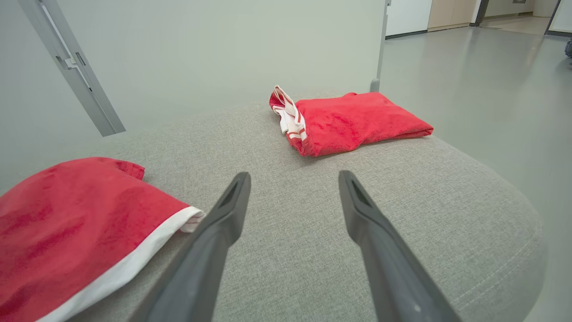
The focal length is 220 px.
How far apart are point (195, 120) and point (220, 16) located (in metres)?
0.400

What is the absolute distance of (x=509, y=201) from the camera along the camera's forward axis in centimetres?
21.9

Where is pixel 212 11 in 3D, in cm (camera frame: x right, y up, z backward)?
(-20.5, 42.4, -61.5)

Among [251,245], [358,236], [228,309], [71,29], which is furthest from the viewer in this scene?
[71,29]

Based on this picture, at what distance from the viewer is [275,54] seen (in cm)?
73.3

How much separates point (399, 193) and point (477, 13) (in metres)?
4.582

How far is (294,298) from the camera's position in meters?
0.164

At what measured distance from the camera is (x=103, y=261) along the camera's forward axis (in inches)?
6.41

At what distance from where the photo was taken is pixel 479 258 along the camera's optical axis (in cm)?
17.9

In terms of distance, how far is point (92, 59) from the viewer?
0.581 metres

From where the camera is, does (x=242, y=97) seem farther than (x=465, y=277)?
Yes

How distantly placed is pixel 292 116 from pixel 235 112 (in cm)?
14.5

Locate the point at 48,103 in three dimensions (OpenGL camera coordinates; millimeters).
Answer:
(-679, 164, -598)

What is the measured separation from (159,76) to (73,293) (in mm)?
658

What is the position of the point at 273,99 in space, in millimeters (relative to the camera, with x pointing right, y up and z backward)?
(-20, 110, -399)

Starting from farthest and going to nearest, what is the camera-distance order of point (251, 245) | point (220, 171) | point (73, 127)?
point (73, 127) → point (220, 171) → point (251, 245)

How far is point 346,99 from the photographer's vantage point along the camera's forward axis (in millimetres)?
355

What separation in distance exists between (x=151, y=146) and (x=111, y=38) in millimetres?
462

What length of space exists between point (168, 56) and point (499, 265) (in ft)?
2.630

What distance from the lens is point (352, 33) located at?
784mm

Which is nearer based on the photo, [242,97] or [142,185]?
[142,185]

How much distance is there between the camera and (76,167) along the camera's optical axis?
0.715 feet

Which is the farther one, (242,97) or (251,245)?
(242,97)
